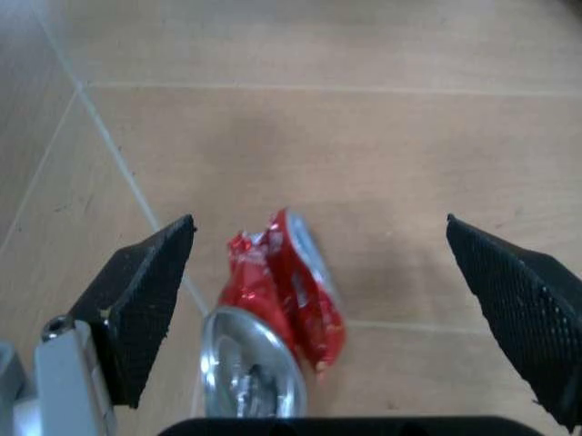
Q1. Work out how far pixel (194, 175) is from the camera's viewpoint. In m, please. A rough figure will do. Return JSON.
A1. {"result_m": 0.20}

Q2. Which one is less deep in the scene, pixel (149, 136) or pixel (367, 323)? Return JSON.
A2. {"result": "pixel (367, 323)"}

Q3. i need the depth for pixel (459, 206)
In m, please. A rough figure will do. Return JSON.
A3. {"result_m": 0.18}

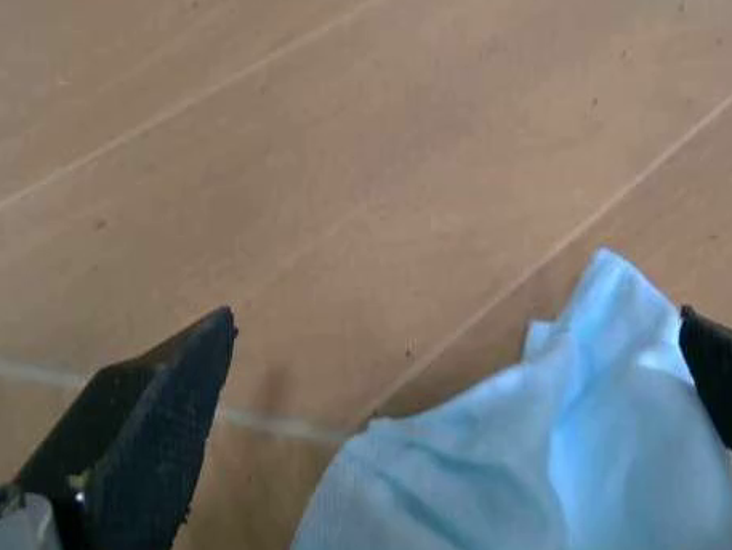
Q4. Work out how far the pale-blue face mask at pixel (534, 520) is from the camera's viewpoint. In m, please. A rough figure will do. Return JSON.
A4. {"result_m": 0.15}

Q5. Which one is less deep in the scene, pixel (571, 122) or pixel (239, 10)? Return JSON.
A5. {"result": "pixel (571, 122)"}

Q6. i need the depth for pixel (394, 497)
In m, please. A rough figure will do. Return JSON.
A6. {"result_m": 0.15}

